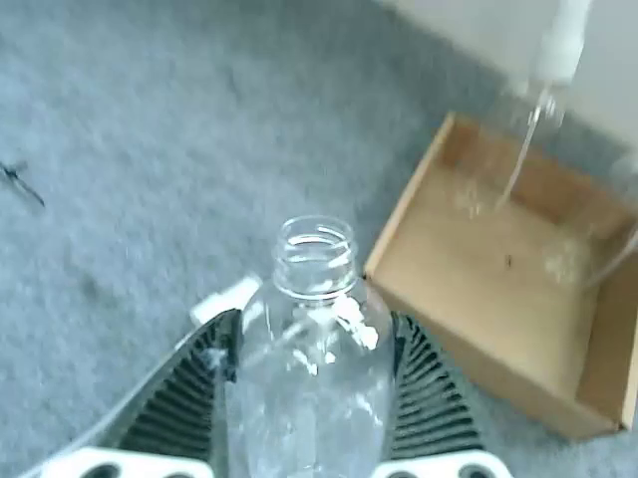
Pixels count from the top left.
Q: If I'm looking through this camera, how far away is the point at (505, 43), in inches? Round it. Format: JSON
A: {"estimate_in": 16}
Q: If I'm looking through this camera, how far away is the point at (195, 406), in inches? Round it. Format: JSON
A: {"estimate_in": 4}
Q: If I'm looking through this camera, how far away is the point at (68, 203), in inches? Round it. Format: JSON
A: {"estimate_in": 11}
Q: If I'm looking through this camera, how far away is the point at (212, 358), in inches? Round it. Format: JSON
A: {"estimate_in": 4}
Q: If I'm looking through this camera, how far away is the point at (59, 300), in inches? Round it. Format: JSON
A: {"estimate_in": 10}
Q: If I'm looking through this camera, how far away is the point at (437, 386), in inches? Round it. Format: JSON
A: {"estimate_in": 4}
